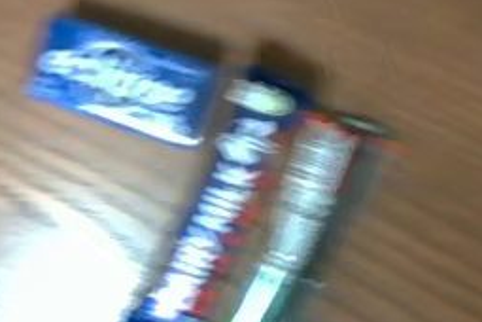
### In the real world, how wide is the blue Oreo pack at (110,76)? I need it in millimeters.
About 37 millimeters

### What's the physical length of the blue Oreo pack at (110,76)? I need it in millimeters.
About 78 millimeters

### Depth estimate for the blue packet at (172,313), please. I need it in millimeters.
About 288 millimeters

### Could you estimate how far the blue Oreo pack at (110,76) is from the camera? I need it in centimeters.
About 26.7 centimeters

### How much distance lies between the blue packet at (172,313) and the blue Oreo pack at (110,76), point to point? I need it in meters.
About 0.112 meters

